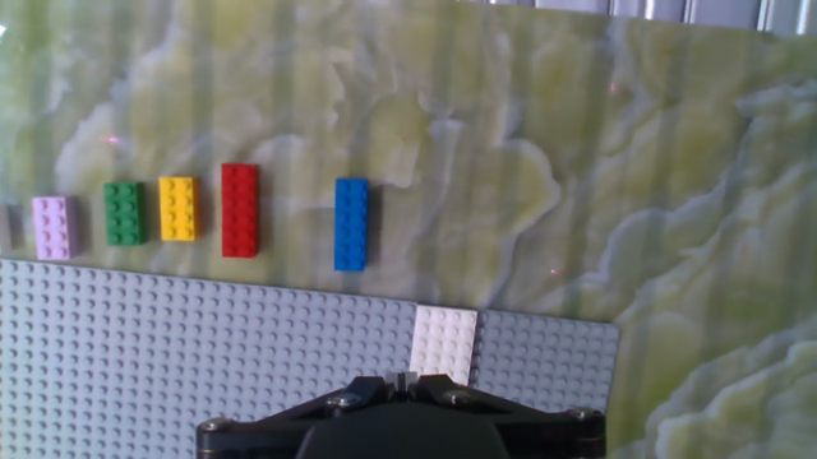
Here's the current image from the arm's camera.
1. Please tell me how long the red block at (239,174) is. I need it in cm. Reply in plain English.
End to end, the red block at (239,174) spans about 4.7cm.
